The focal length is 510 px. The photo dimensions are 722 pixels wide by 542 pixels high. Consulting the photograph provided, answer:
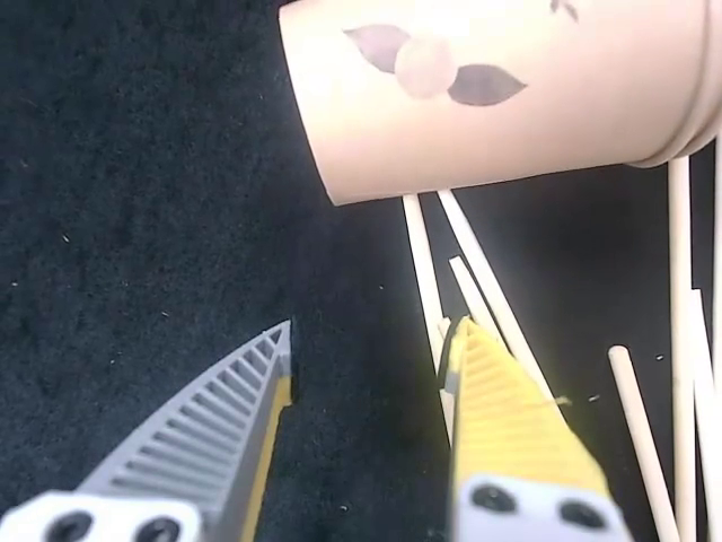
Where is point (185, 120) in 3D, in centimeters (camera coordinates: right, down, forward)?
(-5.4, -4.8, 17.1)

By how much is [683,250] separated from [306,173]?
0.407 feet

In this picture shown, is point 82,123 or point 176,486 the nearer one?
point 176,486

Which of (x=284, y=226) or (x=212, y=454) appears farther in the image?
(x=284, y=226)

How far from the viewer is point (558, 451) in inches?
3.42

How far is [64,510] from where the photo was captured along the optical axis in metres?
0.071

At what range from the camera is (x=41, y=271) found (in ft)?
0.547

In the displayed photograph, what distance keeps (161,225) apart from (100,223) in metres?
0.020

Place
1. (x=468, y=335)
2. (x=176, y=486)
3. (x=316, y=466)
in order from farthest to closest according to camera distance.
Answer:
1. (x=316, y=466)
2. (x=468, y=335)
3. (x=176, y=486)

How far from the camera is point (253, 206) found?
0.168 metres

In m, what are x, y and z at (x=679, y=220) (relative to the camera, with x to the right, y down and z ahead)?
(0.107, -0.014, 0.166)

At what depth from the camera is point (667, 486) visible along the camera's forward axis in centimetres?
16.0

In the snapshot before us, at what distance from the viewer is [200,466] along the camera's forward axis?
0.085 m

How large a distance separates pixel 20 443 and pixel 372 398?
0.111m

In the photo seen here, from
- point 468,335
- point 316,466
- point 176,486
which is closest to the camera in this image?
point 176,486

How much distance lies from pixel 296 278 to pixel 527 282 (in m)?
0.075

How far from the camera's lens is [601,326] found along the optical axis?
164 millimetres

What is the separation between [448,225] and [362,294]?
0.118 ft

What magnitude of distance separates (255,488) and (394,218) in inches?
3.82

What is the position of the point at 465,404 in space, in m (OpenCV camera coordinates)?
(0.023, 0.027, 0.100)

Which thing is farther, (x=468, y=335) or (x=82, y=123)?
(x=82, y=123)

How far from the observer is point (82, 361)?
16.4 cm

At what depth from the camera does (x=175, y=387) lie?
16.2 centimetres
